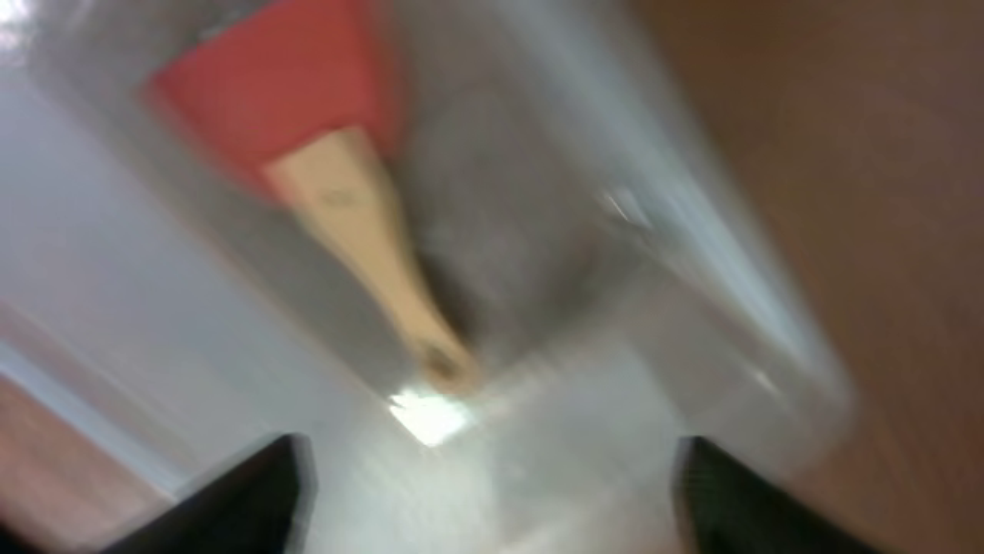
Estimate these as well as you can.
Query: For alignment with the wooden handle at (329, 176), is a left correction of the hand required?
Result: yep
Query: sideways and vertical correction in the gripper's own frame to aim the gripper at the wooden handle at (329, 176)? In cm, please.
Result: 6.7 left and 2.2 up
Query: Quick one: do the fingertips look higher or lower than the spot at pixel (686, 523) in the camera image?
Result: higher
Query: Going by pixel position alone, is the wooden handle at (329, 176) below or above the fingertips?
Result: above
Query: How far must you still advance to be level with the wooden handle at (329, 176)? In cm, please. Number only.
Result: 13.4
